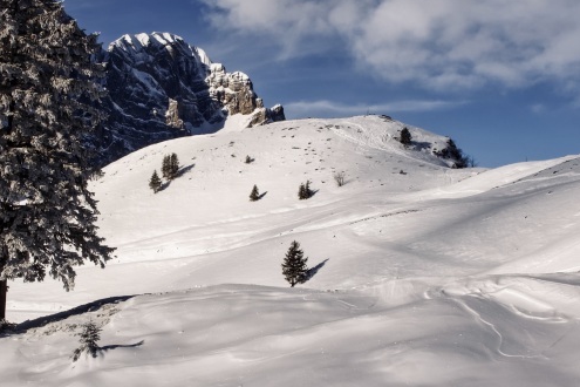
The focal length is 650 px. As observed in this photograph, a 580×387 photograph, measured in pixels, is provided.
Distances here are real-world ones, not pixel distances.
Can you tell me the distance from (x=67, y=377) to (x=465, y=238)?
23.6 m

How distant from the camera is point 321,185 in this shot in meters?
50.1

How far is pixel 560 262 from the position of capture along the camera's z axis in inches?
1041

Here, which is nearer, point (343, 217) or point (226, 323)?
point (226, 323)

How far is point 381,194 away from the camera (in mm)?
47498

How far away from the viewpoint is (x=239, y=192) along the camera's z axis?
5054 centimetres

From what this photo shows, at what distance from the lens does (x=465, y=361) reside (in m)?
9.18

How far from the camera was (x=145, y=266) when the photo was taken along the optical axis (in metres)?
38.0

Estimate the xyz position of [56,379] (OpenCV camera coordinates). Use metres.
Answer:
(-4.16, 3.31, 11.21)

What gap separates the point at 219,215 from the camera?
47.2 metres

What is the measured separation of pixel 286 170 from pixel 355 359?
4404cm

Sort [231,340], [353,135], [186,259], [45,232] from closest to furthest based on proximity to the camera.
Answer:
[231,340] → [45,232] → [186,259] → [353,135]

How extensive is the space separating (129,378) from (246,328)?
2.52m

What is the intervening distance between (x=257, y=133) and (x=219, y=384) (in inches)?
2182

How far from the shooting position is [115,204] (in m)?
51.9

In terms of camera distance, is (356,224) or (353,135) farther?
(353,135)

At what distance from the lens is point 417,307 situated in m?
11.7

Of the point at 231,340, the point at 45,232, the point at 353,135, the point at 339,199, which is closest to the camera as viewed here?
the point at 231,340

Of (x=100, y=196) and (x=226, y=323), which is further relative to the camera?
(x=100, y=196)

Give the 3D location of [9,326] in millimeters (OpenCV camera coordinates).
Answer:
(-6947, 3298, 15505)

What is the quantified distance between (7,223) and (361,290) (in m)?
8.65

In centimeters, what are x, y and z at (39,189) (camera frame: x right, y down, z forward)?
(-606, -10, 1521)

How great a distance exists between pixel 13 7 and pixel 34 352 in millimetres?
8858
